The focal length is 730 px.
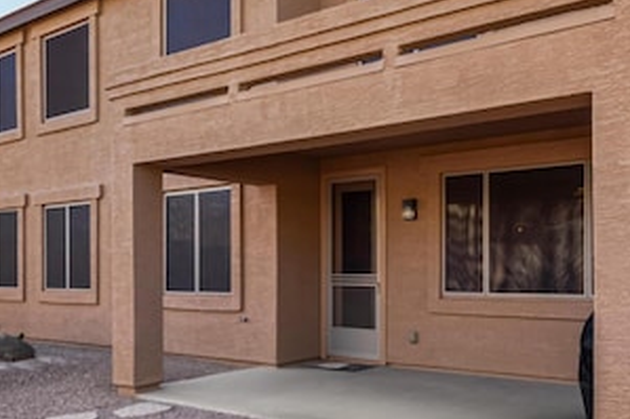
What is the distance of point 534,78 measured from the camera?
5.15 meters

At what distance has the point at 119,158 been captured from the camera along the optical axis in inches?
334

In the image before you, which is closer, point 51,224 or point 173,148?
point 173,148

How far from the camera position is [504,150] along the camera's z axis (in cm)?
866

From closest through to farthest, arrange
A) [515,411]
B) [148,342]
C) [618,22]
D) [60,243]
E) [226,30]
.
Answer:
1. [618,22]
2. [515,411]
3. [148,342]
4. [226,30]
5. [60,243]

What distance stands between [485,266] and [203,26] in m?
5.62

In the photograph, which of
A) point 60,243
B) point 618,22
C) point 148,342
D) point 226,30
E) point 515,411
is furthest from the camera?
point 60,243

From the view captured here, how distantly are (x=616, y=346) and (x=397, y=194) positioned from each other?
5.18m

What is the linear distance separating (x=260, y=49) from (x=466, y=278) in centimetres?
398

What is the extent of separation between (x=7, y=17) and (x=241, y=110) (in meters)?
9.00

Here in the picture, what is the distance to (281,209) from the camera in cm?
996

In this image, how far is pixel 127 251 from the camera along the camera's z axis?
324 inches

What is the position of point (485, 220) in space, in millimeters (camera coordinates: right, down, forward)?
(2116, 129, 8933)

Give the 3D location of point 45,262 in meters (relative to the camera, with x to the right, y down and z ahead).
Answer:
(-4.81, 0.94, 13.58)

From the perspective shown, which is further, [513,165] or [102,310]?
[102,310]

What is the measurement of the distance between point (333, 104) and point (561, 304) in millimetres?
3801

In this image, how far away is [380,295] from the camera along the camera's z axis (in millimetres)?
9916

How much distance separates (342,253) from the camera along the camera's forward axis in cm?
1050

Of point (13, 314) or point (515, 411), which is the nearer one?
point (515, 411)

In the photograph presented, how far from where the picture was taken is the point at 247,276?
33.9ft

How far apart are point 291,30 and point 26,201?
28.8 ft

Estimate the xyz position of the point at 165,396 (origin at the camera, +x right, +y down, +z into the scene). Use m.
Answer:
(-1.62, 2.05, 8.19)

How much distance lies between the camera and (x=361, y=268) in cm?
1027
